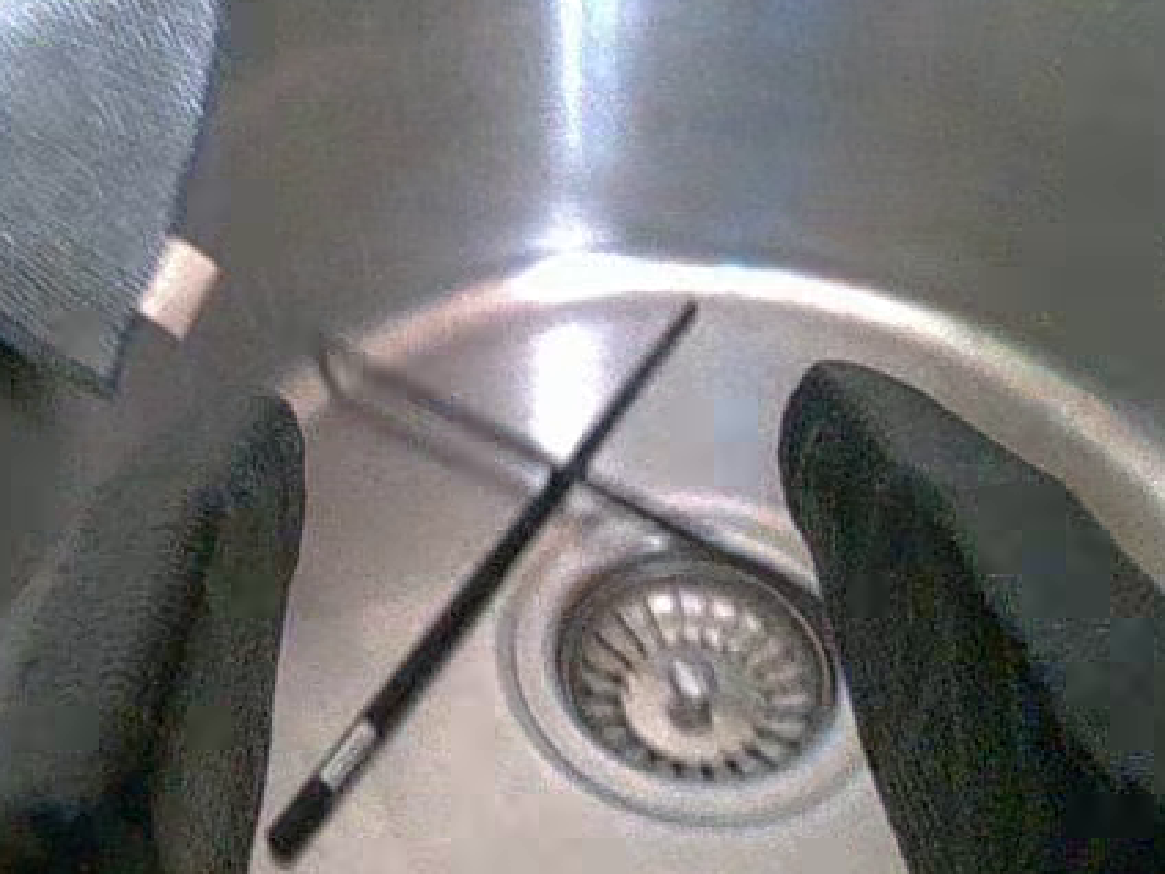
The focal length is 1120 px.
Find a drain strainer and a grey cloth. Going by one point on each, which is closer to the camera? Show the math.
Drain strainer: at (691, 663), depth ≈ 34.8 cm
Grey cloth: at (6, 81), depth ≈ 26.9 cm
Comparison: 26.9 < 34.8
Closer to the camera: grey cloth
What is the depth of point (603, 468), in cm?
38.9
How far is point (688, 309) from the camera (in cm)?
41.1
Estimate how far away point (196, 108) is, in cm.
32.1
